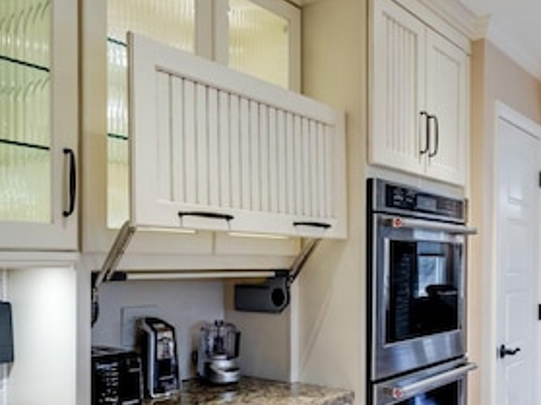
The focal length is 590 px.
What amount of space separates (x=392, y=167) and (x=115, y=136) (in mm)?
957

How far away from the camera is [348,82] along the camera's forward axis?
2.14 meters

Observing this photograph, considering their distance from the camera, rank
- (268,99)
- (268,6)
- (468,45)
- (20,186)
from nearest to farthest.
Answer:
(20,186) → (268,99) → (268,6) → (468,45)

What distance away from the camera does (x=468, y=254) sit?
8.41 ft

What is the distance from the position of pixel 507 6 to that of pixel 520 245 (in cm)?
114

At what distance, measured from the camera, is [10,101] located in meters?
1.58

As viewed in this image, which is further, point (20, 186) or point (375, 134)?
point (375, 134)

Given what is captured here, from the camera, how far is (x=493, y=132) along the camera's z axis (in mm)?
2664

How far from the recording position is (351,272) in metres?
2.03

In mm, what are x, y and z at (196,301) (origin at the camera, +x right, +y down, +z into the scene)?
(-269, 382, 2275)

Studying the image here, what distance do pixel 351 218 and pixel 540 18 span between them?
140cm

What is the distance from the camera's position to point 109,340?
2.01 m

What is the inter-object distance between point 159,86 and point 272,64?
2.50 feet

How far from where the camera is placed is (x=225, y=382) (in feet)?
6.82

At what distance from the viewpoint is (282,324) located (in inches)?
85.3

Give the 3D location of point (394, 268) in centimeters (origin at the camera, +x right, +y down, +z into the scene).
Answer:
(45, 24, 208)

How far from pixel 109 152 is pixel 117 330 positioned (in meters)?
0.64

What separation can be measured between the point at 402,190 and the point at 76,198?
1.12 metres

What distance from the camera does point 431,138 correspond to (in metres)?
2.34

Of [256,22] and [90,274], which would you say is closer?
[90,274]

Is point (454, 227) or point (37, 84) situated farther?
point (454, 227)

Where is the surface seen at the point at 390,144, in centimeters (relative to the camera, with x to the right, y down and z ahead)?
(44, -21, 213)

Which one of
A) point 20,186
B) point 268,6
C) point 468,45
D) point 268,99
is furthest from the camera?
point 468,45
